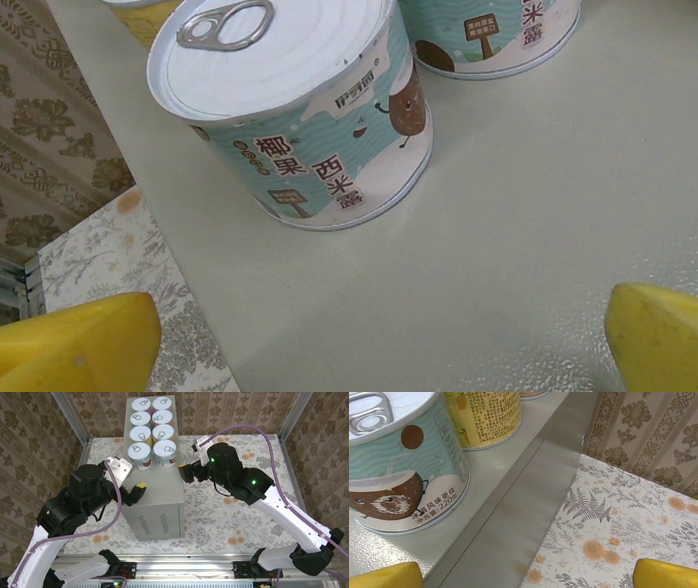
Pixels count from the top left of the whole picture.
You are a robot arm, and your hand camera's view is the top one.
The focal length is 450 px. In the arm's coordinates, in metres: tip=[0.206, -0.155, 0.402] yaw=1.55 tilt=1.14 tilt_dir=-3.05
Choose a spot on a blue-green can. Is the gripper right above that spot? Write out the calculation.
Blue-green can: at (295, 82)
Going straight down, the gripper lands at: (415, 356)
Error right in the picture ≈ -0.015 m
Error up in the picture ≈ 0.050 m
Picture right, in the arm's axes = (cos(yaw), sin(yaw)) = (cos(1.55), sin(1.55)) = (0.021, 1.000)
Picture up, in the arm's axes = (-sin(yaw), cos(yaw)) = (-1.000, 0.021)
Move = error right × picture right + error up × picture up = -0.015 × (0.021, 1.000) + 0.050 × (-1.000, 0.021) = (-0.050, -0.014) m
Goal = tip + move = (0.206, -0.155) + (-0.050, -0.014) = (0.156, -0.169) m
Length of the move = √((-0.050)² + (-0.014)²) = 0.052 m
Lined up (within 0.02 m)? 0.052 ≥ 0.02, so no
